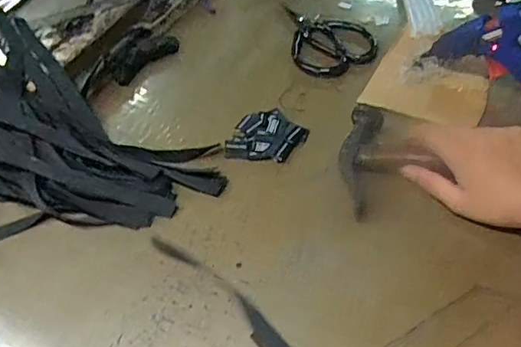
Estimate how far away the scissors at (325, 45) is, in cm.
62.6
